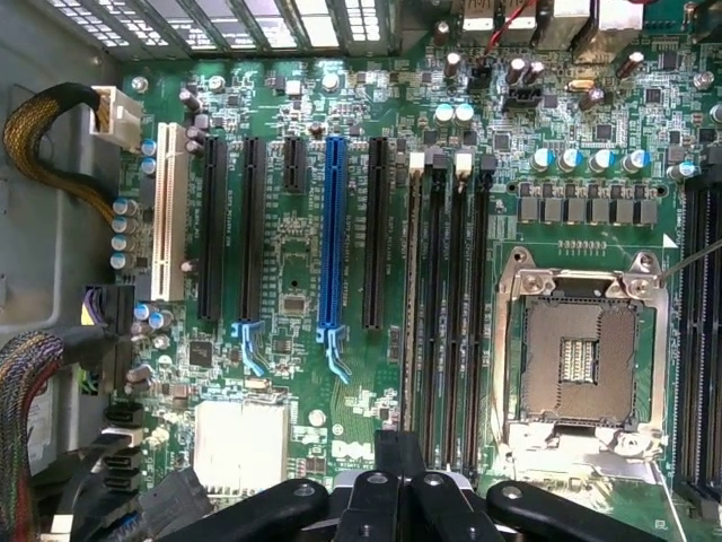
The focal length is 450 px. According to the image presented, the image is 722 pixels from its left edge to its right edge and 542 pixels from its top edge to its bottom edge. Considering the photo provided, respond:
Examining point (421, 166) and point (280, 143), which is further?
point (280, 143)

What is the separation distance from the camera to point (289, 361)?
22.2 centimetres

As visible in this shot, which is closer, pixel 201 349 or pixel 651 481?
pixel 651 481

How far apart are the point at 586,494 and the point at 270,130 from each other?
23.2cm

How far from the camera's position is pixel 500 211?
0.690 ft

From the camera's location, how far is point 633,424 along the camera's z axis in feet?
0.655

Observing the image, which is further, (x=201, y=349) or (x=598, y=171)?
(x=201, y=349)

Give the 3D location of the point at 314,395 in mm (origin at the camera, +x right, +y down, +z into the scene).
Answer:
(-23, 59, 220)

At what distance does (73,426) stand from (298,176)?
0.168m

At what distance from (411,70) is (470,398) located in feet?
0.525

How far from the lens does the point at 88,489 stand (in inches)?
8.85

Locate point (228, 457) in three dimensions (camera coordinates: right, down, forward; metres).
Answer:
(-0.064, 0.088, 0.214)

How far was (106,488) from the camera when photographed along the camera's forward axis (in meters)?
0.225

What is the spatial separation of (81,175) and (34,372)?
0.099m

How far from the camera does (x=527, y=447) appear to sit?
0.203m

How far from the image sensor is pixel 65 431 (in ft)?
0.713

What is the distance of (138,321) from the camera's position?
22.6 centimetres

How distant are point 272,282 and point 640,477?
18.8 cm

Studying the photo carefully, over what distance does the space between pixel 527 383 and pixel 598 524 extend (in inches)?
5.16

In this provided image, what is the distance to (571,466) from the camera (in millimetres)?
195

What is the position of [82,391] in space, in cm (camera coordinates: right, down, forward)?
(-12.9, 5.4, 20.5)
